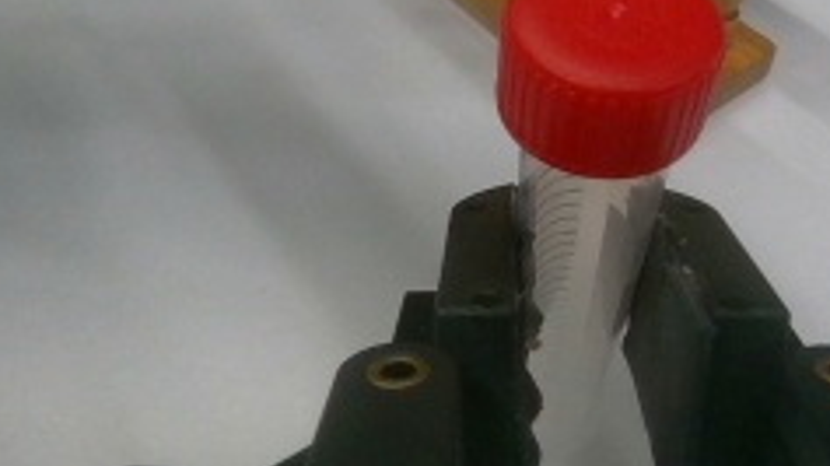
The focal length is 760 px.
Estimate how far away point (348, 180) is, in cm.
25.3
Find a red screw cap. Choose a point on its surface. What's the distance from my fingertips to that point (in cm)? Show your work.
Where the fingertips would meet: pixel (563, 256), depth ≈ 11.2 cm
Red screw cap: pixel (611, 29), depth ≈ 5.6 cm
Forward = object depth - fingertip depth = 5.6 - 11.2 = -5.6 cm
Right of the fingertips ≈ -0.1 cm
Down from the fingertips ≈ -2.0 cm
Distance = sqrt(forward^2 + right^2 + down^2) = sqrt((-5.6)^2 + (-0.1)^2 + (-2.0)^2) = 5.9 cm
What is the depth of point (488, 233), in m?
0.089
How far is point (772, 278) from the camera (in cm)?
23.3
